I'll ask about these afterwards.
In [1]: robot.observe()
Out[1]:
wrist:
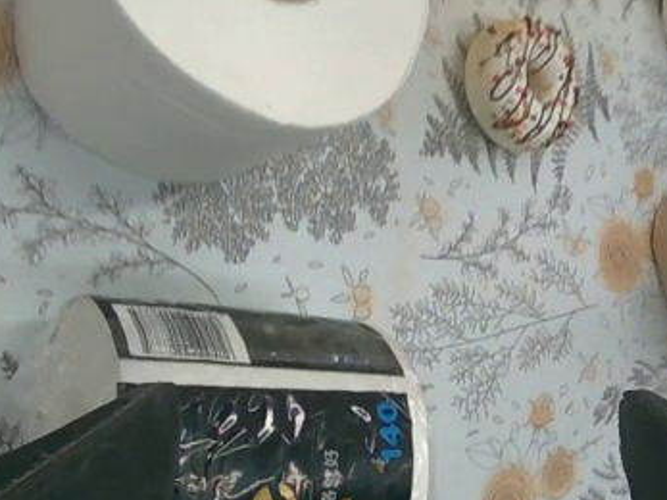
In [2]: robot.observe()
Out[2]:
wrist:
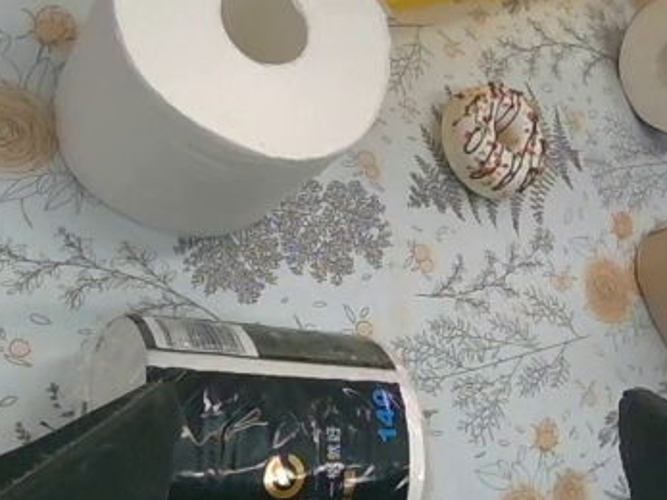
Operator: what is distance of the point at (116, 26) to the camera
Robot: 25.9cm.
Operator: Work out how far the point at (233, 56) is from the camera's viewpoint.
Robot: 27.6cm.
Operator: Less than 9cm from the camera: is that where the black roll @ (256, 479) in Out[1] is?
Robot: No.
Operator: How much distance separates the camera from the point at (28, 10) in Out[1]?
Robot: 26.5cm.
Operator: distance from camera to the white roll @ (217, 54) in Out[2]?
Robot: 27.4cm.
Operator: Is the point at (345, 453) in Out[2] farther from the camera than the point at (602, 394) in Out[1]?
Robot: No.
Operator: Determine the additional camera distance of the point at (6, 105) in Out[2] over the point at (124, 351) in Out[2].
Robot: 8.5cm.
